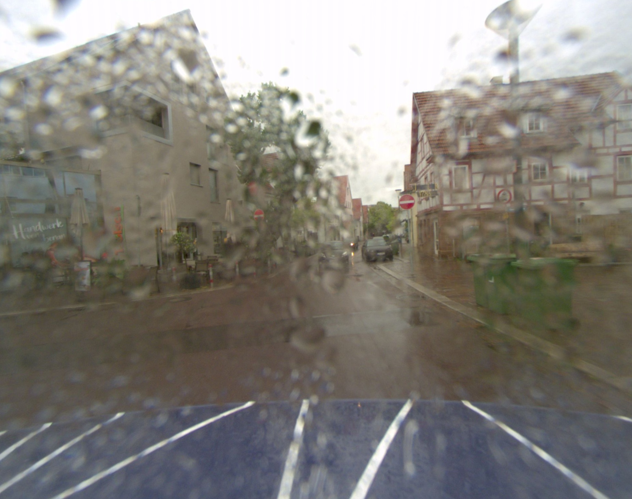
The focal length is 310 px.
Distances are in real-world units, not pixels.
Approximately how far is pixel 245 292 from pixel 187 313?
3074 mm

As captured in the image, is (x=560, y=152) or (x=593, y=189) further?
(x=593, y=189)

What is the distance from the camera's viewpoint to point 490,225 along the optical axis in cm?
1651

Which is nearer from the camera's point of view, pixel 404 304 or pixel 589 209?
pixel 404 304

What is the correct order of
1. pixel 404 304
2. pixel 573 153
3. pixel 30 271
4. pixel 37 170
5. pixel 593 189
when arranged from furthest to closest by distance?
pixel 593 189
pixel 573 153
pixel 37 170
pixel 30 271
pixel 404 304

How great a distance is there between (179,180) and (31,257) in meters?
8.04

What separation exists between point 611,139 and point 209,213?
76.4ft

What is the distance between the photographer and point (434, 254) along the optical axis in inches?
746

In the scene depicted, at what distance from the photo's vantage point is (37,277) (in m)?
11.9

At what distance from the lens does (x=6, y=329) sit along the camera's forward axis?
6.57 metres

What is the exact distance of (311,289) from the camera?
1011 centimetres

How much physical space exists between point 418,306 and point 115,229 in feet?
49.7

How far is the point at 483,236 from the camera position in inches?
654

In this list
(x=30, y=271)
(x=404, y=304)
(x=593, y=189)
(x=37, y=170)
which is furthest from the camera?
(x=593, y=189)

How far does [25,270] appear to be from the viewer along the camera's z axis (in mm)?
12366

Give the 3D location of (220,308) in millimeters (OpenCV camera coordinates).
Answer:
(-2432, 1495, 7787)

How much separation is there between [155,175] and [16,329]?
11.4 metres

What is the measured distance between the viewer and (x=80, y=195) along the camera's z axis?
13.0m

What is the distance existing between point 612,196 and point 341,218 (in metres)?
44.1

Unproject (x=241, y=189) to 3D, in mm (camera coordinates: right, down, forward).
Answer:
(-7245, -5767, 29509)

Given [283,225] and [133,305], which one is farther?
[283,225]

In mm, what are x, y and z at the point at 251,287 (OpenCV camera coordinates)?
(-2374, 1406, 11312)

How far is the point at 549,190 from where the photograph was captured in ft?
52.9
